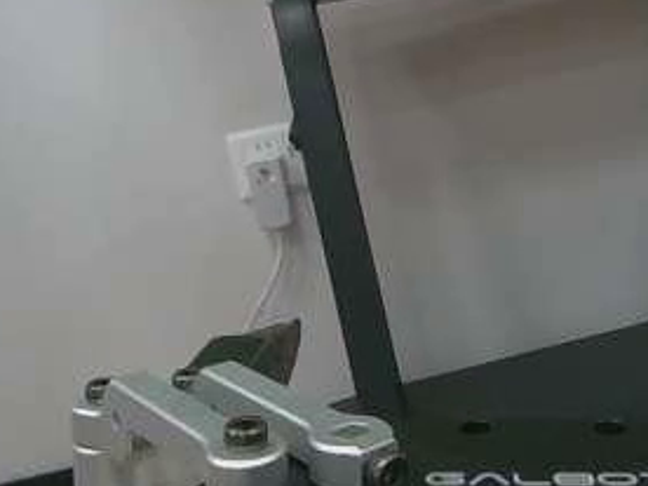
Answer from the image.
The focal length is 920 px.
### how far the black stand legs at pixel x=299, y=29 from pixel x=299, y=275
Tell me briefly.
Roughly 407 millimeters.

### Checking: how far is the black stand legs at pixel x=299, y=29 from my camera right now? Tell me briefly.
The black stand legs at pixel x=299, y=29 sits about 870 millimeters away.

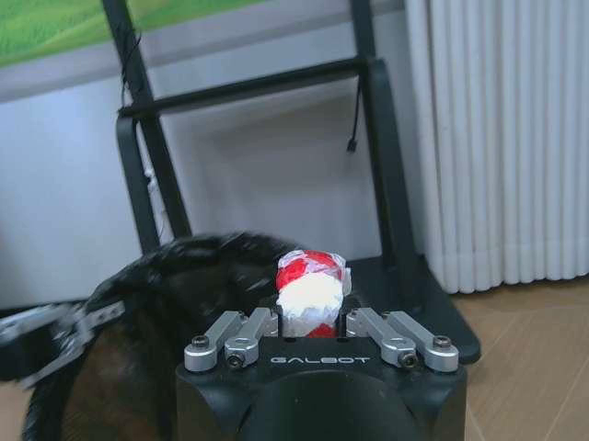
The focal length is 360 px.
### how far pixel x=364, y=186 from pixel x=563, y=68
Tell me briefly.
Roughly 481 millimeters.

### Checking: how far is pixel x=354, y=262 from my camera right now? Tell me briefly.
Pixel x=354, y=262 sits about 997 millimeters away.

